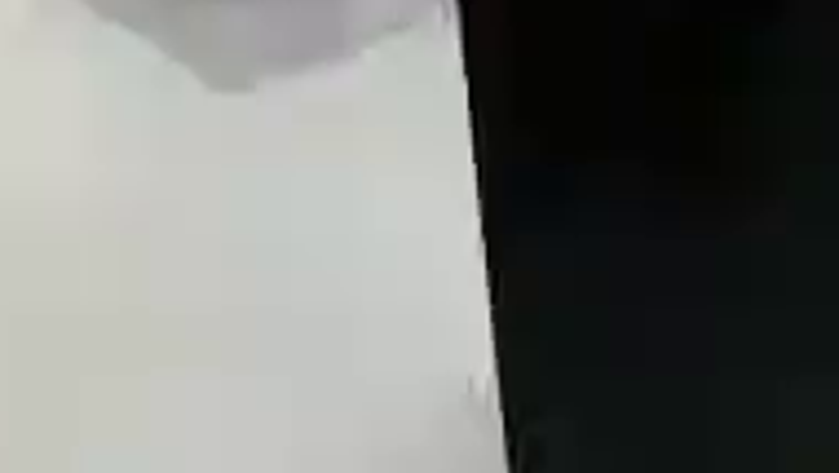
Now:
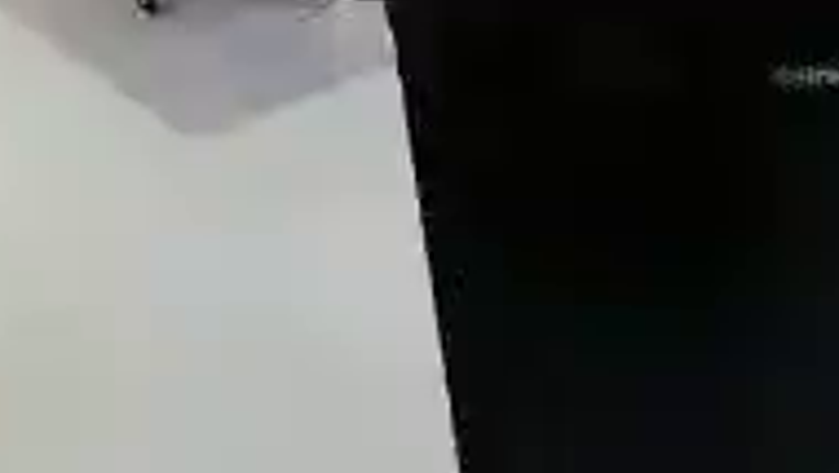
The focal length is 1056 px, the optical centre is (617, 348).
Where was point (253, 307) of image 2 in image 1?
[288, 239]
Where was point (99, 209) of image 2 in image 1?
[143, 155]
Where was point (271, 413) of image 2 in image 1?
[307, 329]
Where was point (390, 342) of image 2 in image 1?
[415, 270]
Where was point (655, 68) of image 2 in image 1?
out of view
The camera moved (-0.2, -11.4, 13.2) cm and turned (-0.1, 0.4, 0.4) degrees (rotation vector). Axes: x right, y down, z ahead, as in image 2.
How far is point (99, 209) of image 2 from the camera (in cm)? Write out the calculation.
Same point in image 1: (143, 155)
Lens distortion: small
With the camera's turn undone = (143, 155) rotated by (0.1, -0.4, -0.4) degrees = (133, 156)
Shift in y = 156 - 209 = -53 px
Pixels from centre = 156 - 348 = -192 px
Depth = (focal length × move down - pixels from centre × move ahead) / shift = (1056 × (-11.4) - (-192) × 13.2) / (-53) = (-12038.4 - (-2534.4)) / (-53) = -9504 / (-53) = 179.3 cm
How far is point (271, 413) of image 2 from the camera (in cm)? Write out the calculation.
Same point in image 1: (307, 329)
Lens distortion: small
With the camera's turn undone = (307, 329) rotated by (0.1, -0.4, -0.4) degrees = (299, 329)
Shift in y = 329 - 413 = -84 px
Pixels from centre = 329 - 348 = -19 px
Depth = (focal length × move down - pixels from centre × move ahead) / shift = (1056 × (-11.4) - (-19) × 13.2) / (-84) = (-12038.4 - (-250.8)) / (-84) = -11787.6 / (-84) = 140.3 cm
